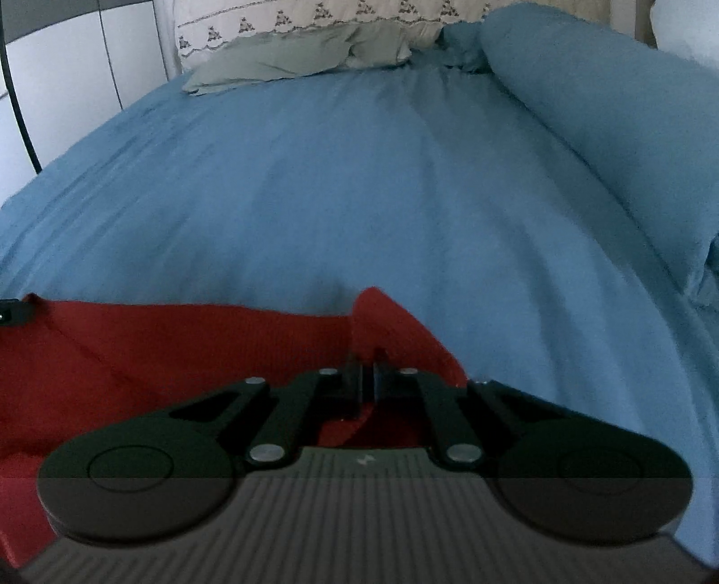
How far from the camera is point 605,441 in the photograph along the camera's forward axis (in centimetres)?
5.2

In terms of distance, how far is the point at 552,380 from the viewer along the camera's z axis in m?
0.168

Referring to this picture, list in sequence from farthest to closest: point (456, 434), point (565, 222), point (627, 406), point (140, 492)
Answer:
point (565, 222) > point (627, 406) > point (456, 434) > point (140, 492)

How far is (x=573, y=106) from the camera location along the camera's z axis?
330 mm

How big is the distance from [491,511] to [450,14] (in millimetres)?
1274

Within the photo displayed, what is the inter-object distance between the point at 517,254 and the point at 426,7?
1089 mm

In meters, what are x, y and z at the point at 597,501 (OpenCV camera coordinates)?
(0.039, 0.036, 0.037)

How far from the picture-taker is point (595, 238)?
25.0 cm

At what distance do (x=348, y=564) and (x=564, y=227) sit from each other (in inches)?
12.31

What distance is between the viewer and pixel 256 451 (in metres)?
0.058

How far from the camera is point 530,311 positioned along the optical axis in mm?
207

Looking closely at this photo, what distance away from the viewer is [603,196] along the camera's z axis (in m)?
0.291

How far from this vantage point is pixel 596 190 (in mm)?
300

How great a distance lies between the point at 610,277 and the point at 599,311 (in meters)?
0.044

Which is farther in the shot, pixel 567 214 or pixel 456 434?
pixel 567 214

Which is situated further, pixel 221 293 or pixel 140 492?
pixel 221 293

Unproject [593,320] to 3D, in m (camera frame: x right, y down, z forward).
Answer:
(0.160, 0.023, 0.192)

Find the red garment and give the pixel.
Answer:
[157, 351]
